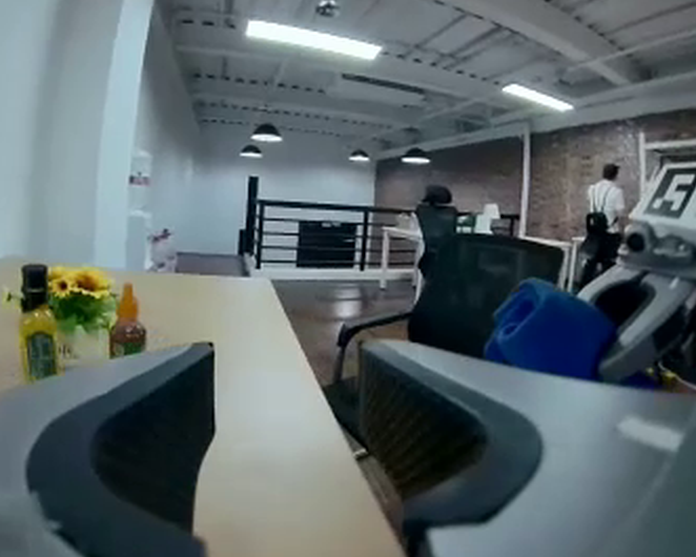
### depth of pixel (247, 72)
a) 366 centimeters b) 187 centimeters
a

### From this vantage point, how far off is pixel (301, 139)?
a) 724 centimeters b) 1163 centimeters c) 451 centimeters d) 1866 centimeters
c

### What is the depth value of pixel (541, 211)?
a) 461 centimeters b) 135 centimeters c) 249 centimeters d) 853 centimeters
a

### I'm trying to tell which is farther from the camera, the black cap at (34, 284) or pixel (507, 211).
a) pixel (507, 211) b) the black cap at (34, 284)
a

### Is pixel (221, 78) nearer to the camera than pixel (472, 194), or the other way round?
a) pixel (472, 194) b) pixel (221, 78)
b

